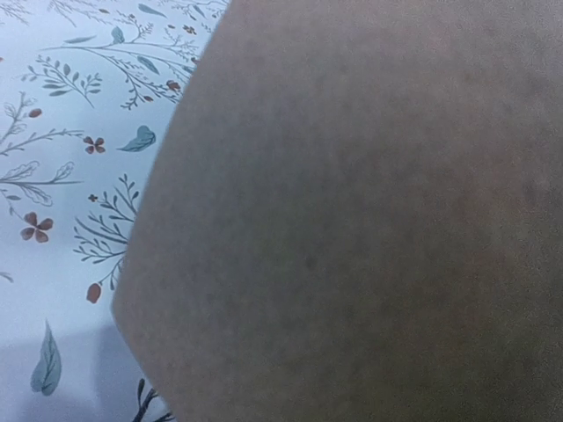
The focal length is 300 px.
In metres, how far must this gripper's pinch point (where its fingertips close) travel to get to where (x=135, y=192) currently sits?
0.10

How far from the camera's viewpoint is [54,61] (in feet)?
0.44

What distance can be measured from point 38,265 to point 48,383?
1.75 inches

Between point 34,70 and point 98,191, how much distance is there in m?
0.09

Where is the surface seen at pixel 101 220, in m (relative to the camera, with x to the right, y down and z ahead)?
(-0.078, 0.006, 0.116)

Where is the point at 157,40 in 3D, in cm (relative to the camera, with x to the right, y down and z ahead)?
(-10.3, -14.1, 21.4)

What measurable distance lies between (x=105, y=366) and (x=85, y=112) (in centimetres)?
12.7

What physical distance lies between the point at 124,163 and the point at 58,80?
70 mm

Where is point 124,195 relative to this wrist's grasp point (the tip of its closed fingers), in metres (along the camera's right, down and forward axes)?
(-0.074, -0.058, 0.038)

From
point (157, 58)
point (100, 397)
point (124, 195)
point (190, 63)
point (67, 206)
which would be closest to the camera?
point (100, 397)

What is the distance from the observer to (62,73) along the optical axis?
134 millimetres

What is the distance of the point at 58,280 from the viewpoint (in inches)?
3.59

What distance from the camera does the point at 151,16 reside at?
227mm

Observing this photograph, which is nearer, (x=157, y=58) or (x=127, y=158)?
(x=127, y=158)

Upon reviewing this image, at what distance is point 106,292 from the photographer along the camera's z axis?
0.10m

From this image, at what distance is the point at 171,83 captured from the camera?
196 mm

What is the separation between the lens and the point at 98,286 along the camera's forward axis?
10.2 centimetres

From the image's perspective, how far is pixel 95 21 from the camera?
0.567 feet

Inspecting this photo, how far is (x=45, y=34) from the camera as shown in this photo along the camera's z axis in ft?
0.44

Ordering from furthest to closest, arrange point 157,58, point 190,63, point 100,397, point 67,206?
point 190,63, point 157,58, point 67,206, point 100,397

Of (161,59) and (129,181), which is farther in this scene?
(161,59)

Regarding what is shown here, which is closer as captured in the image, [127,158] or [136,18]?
[127,158]

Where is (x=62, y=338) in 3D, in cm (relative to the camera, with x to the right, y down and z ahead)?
(-7.8, 4.8, 8.1)
